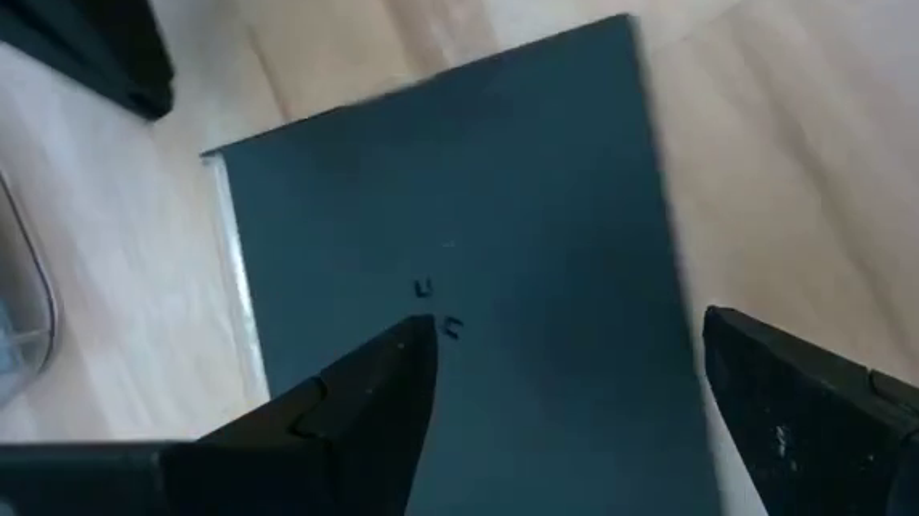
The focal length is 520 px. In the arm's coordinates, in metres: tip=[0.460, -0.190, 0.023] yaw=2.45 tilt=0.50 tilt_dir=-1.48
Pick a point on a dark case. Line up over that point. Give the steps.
Dark case: at (483, 342)
Where the gripper would land: (583, 314)
Error right in the picture ≈ -0.027 m
Error up in the picture ≈ -0.010 m
Picture right, in the arm's axes = (cos(yaw), sin(yaw)) = (cos(2.45), sin(2.45)) = (-0.770, 0.638)
Picture up, in the arm's axes = (-sin(yaw), cos(yaw)) = (-0.638, -0.770)
Move = error right × picture right + error up × picture up = -0.027 × (-0.770, 0.638) + (-0.010) × (-0.638, -0.770) = (0.027, -0.010) m
New position = tip + move = (0.460, -0.190) + (0.027, -0.010) = (0.487, -0.200) m
Length of the move = √(0.027² + (-0.010)²) = 0.029 m
Lined up before moving (within 0.02 m)? 0.029 ≥ 0.02, so no
